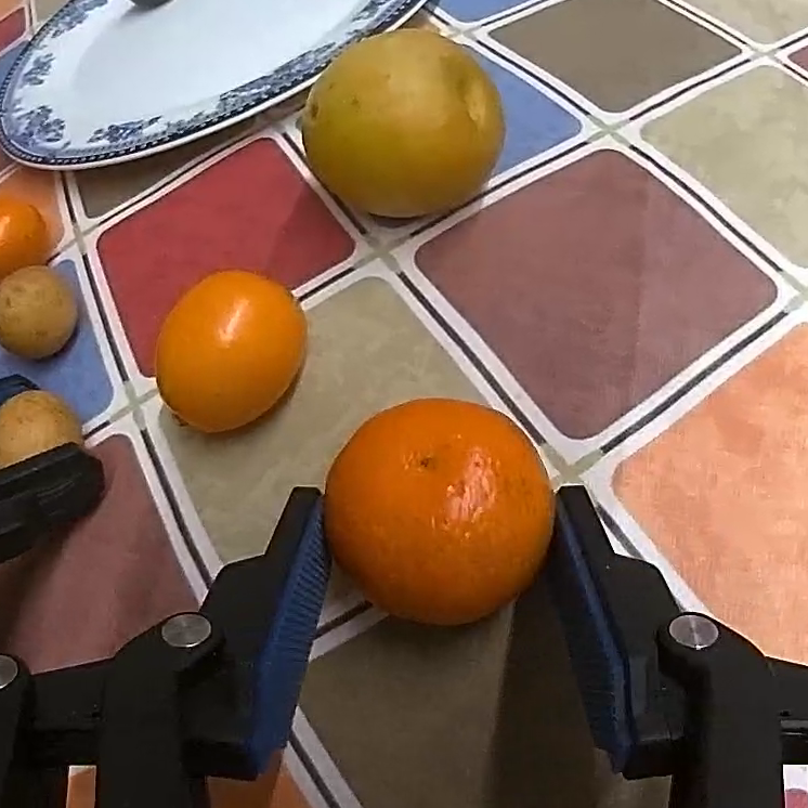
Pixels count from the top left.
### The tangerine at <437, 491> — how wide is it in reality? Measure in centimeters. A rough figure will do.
4 centimeters

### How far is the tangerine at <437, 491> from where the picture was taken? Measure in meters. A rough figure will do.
0.10 meters

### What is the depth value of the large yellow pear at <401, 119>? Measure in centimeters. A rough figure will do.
14 centimeters

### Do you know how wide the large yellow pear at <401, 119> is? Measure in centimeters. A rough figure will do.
5 centimeters

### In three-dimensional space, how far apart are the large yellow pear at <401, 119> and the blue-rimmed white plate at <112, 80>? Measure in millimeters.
178 millimeters

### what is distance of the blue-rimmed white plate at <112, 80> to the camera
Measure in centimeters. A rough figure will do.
25 centimeters

